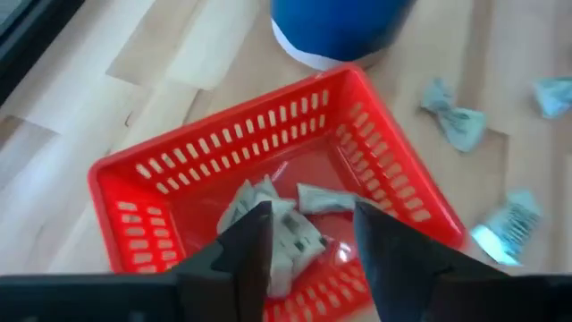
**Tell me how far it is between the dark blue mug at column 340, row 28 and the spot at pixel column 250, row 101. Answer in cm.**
Roughly 7.8 cm in a straight line.

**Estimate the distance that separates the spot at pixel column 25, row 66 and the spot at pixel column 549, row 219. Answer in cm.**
Around 39.2 cm, point to point.

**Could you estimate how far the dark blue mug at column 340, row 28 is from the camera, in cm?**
I'd estimate 18.0 cm.

